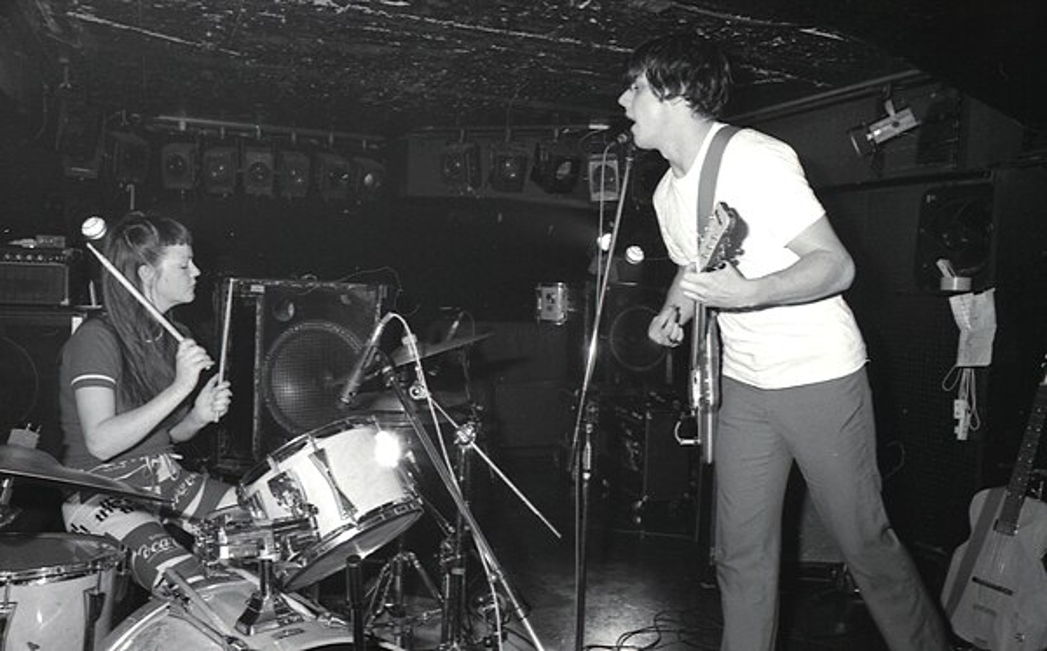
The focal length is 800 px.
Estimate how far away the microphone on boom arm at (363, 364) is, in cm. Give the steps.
Opposite edges: (388, 312), (342, 405)
Real span ~ 33.0 cm
Span in pixels = sqrt((388 - 342)**2 + (405 - 312)**2) = 104 px
Depth = focal length * real span / span in pixels = 800 * 33.0 / 104 = 253.8 cm
